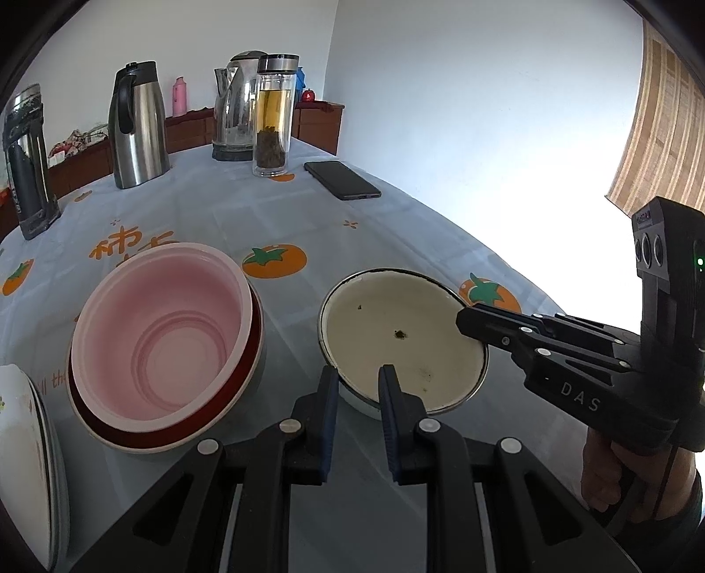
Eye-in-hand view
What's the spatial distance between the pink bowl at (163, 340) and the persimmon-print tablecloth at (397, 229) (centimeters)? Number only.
28.5
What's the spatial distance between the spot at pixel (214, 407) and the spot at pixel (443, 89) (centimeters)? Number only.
180.6
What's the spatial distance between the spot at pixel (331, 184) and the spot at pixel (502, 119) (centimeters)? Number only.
125.7
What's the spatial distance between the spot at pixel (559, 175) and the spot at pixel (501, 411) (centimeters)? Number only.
130.5
